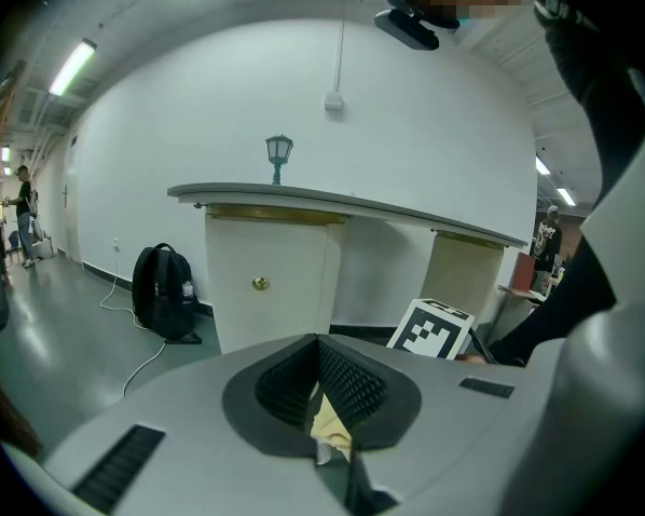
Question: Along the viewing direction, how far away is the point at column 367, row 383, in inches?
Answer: The camera is 2.5 inches from the point at column 367, row 383.

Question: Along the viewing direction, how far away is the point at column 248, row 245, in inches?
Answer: The camera is 11.0 inches from the point at column 248, row 245.

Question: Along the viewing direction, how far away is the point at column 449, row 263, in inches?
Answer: The camera is 19.7 inches from the point at column 449, row 263.

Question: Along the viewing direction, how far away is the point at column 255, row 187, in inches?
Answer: The camera is 7.9 inches from the point at column 255, row 187.

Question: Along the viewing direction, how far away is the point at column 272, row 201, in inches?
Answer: The camera is 8.7 inches from the point at column 272, row 201.

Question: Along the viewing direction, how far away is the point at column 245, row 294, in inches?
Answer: The camera is 11.9 inches from the point at column 245, row 294.

